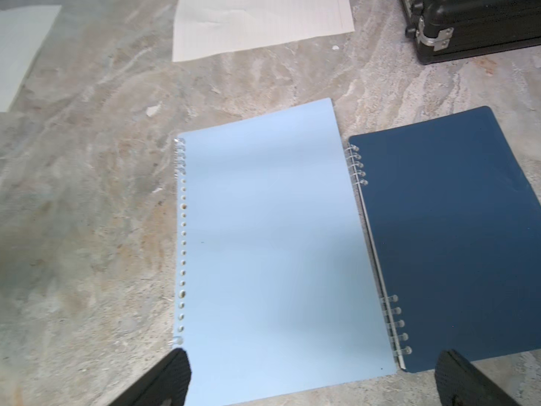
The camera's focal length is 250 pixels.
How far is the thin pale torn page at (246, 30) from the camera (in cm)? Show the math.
Actual size ≈ 26.6 cm
Endpoints: (174, 30), (353, 30)
Apparent size = 353 − 174 = 179 px
Depth = focal length × actual size / apparent size = 250 × 26.6 / 179 = 37.2 cm
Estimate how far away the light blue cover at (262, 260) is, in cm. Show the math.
Actual size ≈ 27.2 cm
Endpoints: (234, 122), (290, 392)
Apparent size = √((290 − 234)² + (392 − 122)²) = 276 px
Depth = focal length × actual size / apparent size = 250 × 27.2 / 276 = 24.6 cm
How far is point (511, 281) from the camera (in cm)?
21.5
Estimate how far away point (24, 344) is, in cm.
24.3
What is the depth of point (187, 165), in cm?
29.1
